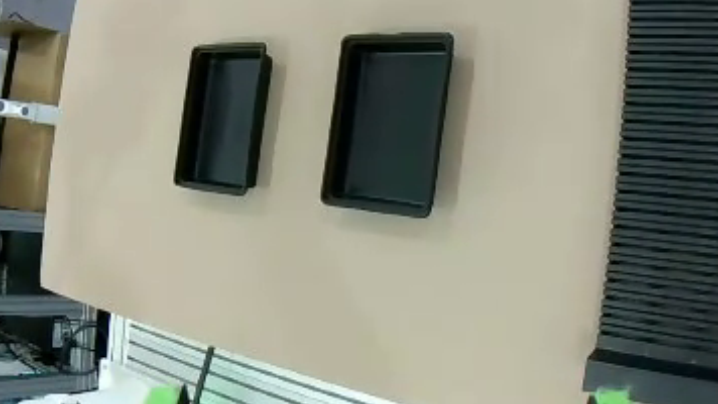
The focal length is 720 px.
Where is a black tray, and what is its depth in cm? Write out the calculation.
Location: (392, 75)
Edge pixels: (375, 210), (399, 36)
Apparent size = sqrt((399 - 375)**2 + (210 - 36)**2) = 176 px
True size ~ 18.9 cm
Depth = focal length * true size / apparent size = 720 * 18.9 / 176 = 77.3 cm
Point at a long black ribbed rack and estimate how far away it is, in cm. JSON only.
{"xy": [714, 184], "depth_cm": 57.0}
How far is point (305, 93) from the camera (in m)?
0.858
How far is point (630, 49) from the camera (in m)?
0.620
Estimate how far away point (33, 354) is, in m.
2.420
